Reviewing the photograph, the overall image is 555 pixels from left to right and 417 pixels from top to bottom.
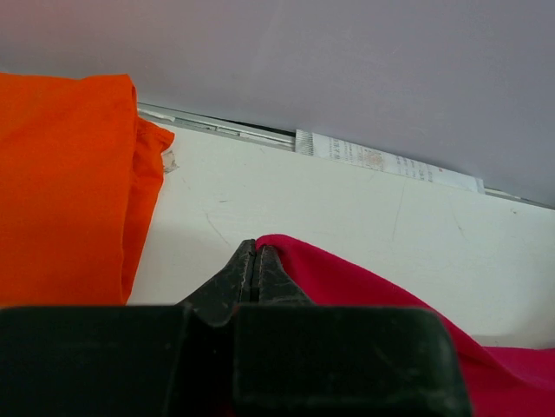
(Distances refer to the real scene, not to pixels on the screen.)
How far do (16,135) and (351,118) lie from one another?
0.349 meters

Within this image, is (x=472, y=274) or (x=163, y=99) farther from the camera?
(x=472, y=274)

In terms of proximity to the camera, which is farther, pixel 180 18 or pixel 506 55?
pixel 506 55

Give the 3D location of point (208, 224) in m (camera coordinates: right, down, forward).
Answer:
(-0.060, 0.012, 0.326)

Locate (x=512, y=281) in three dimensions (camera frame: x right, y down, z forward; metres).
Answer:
(0.314, 0.090, 0.438)

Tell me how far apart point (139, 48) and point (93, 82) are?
0.058 m

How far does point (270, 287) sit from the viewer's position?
93 millimetres

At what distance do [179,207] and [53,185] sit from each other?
10.4 centimetres

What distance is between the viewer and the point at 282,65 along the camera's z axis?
35.3 centimetres

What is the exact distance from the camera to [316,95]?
1.288 feet

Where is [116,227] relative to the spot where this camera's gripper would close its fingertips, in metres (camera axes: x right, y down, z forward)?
(-0.112, -0.005, 0.109)

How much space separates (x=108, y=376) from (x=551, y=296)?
58.2 cm

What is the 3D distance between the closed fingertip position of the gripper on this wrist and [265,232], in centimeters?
19.4

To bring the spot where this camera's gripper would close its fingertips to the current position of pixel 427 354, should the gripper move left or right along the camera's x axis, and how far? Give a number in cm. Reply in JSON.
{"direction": "right", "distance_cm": 2.0}

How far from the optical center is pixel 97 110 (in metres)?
0.298

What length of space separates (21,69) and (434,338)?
0.431m

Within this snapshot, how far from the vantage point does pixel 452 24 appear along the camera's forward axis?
0.314 metres

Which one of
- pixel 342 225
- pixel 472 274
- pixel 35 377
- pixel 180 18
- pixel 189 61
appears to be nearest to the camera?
pixel 35 377

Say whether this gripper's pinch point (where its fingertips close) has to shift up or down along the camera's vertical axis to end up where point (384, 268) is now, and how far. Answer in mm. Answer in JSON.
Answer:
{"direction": "down", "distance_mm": 45}

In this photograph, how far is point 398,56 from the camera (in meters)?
0.345

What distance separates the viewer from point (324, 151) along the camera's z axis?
1.455 feet

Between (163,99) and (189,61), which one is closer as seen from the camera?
(189,61)

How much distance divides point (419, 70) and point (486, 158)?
22.2 cm

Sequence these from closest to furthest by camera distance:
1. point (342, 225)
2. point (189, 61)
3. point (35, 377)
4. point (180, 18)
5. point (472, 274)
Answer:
point (35, 377)
point (180, 18)
point (189, 61)
point (342, 225)
point (472, 274)

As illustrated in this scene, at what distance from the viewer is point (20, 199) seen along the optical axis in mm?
249

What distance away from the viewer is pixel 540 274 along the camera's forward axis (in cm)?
46.5

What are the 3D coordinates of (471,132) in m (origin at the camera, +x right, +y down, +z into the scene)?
(0.267, -0.105, 0.449)
